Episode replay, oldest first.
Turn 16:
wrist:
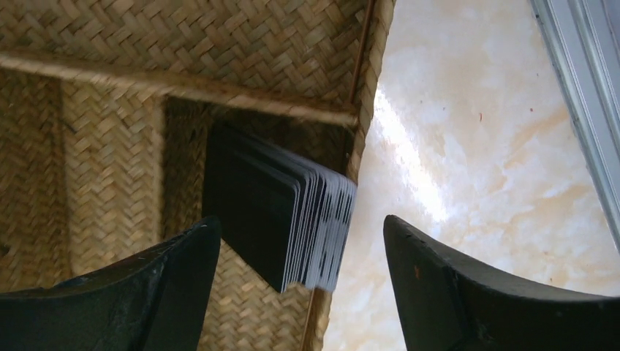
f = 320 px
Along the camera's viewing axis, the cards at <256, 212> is 147 mm out.
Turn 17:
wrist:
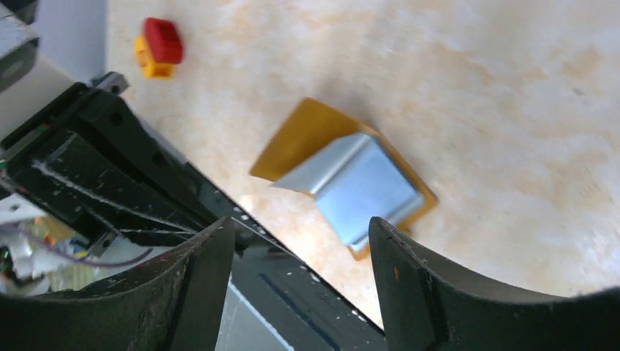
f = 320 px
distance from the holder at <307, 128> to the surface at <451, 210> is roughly 137 mm
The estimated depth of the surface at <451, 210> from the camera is 258 mm.
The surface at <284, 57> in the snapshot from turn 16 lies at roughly 171 mm from the camera.
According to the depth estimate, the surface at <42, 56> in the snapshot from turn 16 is 127 mm from the camera.
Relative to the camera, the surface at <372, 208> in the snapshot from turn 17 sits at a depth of 289 mm.
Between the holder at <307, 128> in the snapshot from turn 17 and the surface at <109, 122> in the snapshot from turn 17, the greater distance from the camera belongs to the holder at <307, 128> in the snapshot from turn 17.
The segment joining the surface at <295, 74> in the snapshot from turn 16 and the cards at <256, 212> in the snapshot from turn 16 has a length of 79 mm.
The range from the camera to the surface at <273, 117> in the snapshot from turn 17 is 361 mm.
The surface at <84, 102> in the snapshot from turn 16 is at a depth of 179 mm.
